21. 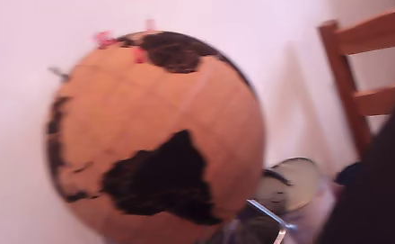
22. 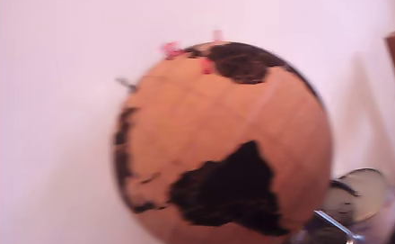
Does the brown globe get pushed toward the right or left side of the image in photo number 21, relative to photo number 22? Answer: Left.
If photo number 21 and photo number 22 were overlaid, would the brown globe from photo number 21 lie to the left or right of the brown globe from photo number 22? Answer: Left.
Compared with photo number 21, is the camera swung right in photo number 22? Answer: No.
